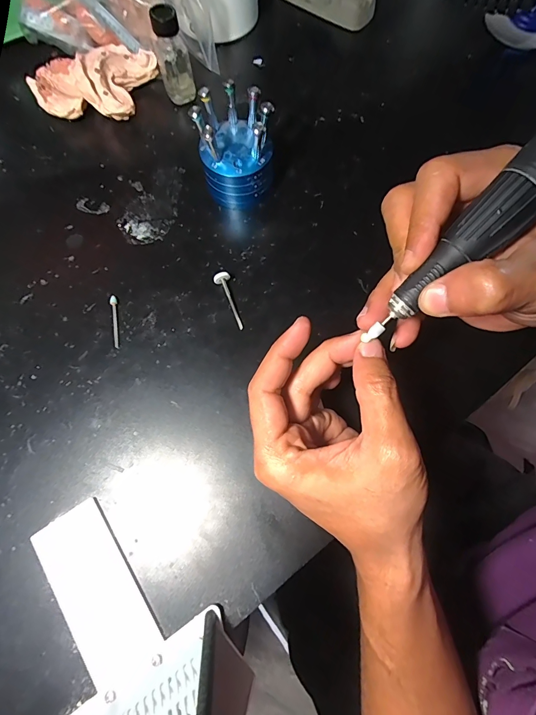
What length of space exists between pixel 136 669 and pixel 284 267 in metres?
0.287

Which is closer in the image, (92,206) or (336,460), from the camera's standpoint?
(336,460)

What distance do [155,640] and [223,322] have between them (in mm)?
213

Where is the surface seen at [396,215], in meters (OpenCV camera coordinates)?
(0.069, -0.076, 0.185)

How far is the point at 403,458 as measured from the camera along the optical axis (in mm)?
161

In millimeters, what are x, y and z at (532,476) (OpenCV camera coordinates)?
(405, 182, 515)

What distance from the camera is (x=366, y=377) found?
17.8 centimetres

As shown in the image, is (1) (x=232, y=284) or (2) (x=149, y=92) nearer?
(1) (x=232, y=284)

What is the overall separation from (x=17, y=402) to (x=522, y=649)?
1.305ft

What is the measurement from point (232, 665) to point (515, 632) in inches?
8.64

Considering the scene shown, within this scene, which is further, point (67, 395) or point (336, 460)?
point (67, 395)

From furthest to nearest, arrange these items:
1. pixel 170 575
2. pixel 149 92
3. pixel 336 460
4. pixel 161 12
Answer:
1. pixel 149 92
2. pixel 161 12
3. pixel 170 575
4. pixel 336 460

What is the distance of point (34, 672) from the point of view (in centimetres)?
20.8

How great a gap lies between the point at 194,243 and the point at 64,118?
7.09 inches

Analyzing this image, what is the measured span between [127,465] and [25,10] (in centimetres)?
39.9

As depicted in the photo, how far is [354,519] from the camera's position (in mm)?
172

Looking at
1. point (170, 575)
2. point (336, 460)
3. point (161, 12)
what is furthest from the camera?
point (161, 12)

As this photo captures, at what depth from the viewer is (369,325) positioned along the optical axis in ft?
0.604

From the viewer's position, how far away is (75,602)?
0.217m

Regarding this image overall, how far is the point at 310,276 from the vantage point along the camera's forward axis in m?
0.289

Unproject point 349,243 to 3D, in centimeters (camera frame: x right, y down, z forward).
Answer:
(7.0, -9.7, 29.8)

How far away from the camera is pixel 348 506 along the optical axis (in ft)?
0.563

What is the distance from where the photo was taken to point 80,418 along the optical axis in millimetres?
256
